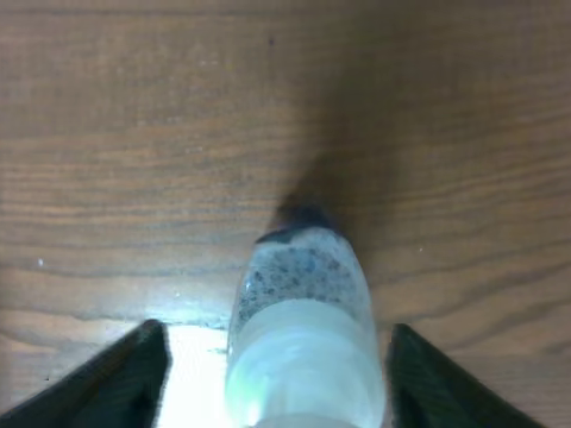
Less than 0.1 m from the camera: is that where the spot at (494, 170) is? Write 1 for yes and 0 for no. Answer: 0
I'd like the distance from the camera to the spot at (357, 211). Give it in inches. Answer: 8.5
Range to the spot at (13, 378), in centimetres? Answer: 23.0
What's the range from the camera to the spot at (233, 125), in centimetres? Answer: 21.3
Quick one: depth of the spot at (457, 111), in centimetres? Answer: 20.9
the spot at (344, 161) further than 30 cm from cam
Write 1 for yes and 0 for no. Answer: 0
